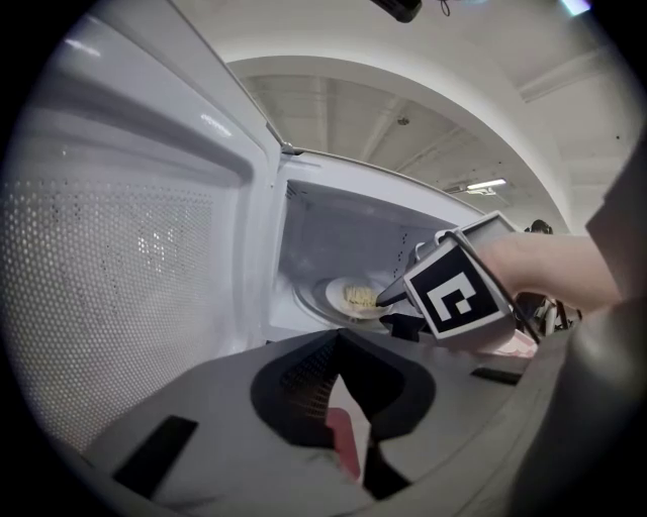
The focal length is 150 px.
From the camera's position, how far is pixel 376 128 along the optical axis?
88.19 inches

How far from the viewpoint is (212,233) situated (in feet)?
0.267

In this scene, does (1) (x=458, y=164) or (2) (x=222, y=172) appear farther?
(1) (x=458, y=164)

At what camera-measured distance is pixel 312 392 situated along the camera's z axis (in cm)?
7.2

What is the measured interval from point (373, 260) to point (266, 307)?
341mm

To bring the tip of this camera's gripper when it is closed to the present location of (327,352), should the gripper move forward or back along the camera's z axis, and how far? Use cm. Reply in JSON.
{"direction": "back", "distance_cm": 2.3}

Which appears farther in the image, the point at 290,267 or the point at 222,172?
the point at 290,267

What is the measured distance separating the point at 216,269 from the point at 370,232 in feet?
1.258

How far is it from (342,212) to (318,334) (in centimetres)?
34.6

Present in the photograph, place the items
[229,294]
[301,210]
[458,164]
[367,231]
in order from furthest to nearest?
[458,164]
[367,231]
[301,210]
[229,294]

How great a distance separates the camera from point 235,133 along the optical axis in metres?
0.063

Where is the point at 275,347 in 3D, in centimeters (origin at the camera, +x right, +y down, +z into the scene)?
(-3.1, 5.1, 7.4)

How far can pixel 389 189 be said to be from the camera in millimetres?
150

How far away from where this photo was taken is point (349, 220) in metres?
0.404

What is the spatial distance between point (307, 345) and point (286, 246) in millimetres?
272

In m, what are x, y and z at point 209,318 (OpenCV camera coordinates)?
(-0.089, 0.046, 0.090)

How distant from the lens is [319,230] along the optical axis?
40.4 centimetres

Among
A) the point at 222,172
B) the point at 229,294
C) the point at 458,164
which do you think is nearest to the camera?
the point at 222,172

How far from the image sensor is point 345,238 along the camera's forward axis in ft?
1.366

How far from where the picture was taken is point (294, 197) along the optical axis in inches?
7.59

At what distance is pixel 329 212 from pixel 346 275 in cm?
18.4

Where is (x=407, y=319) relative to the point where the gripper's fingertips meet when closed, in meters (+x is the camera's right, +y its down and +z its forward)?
(0.091, 0.029, 0.067)

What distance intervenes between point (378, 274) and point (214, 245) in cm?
42.6

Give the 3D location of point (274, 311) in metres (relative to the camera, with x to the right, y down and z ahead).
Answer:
(-0.079, 0.078, 0.200)

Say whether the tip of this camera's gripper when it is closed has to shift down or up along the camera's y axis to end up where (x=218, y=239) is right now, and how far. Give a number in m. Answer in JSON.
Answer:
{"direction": "up", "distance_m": 0.064}

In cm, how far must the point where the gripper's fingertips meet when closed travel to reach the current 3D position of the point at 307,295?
17.2
